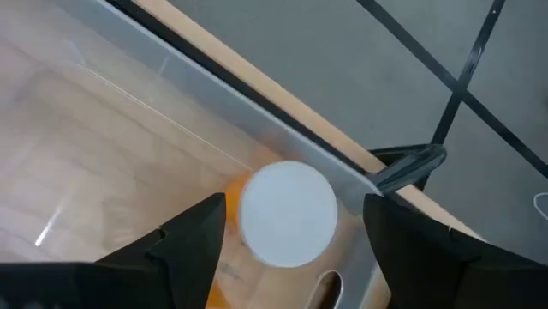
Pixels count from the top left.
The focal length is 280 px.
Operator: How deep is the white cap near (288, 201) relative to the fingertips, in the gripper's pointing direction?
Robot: 8 mm
